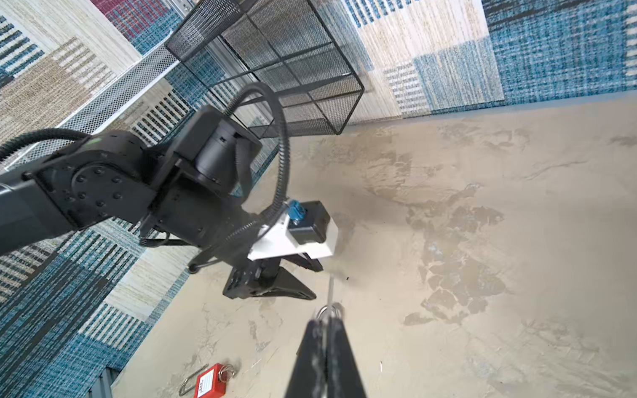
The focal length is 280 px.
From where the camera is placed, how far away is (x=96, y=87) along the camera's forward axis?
63.1 centimetres

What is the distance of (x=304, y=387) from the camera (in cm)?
7.0

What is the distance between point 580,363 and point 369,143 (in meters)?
0.449

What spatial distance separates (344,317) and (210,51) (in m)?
0.732

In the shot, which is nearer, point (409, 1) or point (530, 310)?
point (530, 310)

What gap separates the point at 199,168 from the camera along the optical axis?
0.275 metres

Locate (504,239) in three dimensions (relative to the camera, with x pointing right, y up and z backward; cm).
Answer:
(21.7, -4.3, -33.0)

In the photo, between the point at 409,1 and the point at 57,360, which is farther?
the point at 57,360

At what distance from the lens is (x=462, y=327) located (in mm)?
307

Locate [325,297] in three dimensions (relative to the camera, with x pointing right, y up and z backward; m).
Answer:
(0.011, -0.137, -0.438)

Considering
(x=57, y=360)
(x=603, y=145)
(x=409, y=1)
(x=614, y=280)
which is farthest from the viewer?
(x=57, y=360)

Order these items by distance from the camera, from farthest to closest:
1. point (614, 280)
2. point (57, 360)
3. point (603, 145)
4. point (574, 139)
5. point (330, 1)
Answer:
1. point (57, 360)
2. point (330, 1)
3. point (574, 139)
4. point (603, 145)
5. point (614, 280)

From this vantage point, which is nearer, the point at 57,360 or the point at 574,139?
the point at 574,139

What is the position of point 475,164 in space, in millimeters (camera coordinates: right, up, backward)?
(233, 49, -413)

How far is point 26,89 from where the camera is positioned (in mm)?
562

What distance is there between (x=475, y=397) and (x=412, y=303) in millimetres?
102

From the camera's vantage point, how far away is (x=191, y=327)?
596 mm

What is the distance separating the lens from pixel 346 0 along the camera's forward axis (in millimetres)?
482

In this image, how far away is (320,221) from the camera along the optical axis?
10.46 inches

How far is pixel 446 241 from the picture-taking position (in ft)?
1.223

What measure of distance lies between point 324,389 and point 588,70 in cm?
51.7

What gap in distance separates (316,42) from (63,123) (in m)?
0.541

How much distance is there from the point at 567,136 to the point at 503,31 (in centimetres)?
16.5
